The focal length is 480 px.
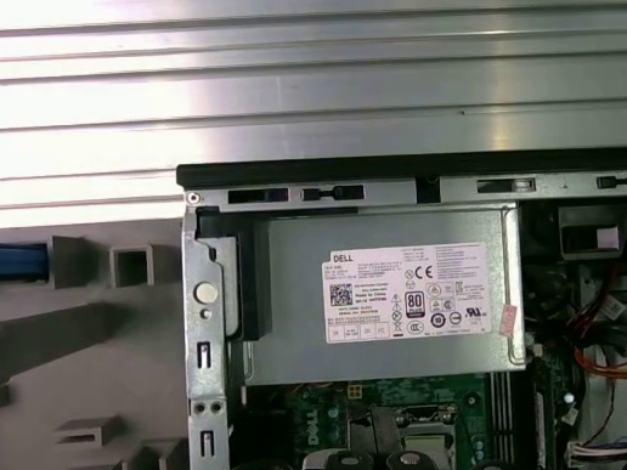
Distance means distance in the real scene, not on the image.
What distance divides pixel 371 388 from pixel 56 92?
34.0cm

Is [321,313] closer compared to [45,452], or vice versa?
[321,313]

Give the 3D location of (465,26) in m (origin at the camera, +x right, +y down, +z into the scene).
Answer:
(0.125, -0.171, 0.385)

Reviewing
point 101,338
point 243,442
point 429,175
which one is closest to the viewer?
point 429,175

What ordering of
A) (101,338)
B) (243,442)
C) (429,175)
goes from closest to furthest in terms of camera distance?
(429,175)
(243,442)
(101,338)

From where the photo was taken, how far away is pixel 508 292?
0.717 feet

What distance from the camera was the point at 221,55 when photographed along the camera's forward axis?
15.42 inches

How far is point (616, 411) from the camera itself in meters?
0.339

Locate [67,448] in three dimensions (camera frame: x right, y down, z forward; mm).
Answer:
(-188, 164, 375)

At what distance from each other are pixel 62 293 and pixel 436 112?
1.073ft

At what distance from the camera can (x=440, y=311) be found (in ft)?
0.720

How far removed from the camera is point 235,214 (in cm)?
21.5

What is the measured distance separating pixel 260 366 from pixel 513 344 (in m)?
0.118

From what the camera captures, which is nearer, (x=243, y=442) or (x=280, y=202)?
(x=280, y=202)

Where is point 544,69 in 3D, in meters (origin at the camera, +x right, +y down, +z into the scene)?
(0.189, -0.135, 0.381)

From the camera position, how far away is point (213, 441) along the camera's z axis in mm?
207

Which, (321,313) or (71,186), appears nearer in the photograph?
(321,313)

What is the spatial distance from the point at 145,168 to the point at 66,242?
0.081m

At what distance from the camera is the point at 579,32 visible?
38.1cm

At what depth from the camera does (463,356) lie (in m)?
0.218

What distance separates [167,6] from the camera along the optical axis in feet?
1.294

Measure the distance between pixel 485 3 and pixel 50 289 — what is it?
41.5cm

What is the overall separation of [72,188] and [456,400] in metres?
0.341
